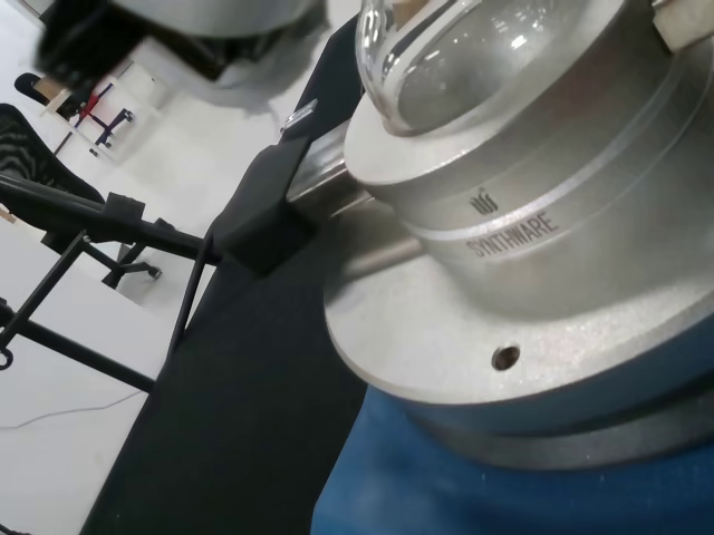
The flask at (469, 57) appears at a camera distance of 0.134m.
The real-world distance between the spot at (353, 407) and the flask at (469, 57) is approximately 0.197m.
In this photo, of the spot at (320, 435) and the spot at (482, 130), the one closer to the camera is the spot at (482, 130).
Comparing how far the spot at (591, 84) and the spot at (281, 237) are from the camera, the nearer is the spot at (591, 84).
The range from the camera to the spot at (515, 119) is 0.119m.
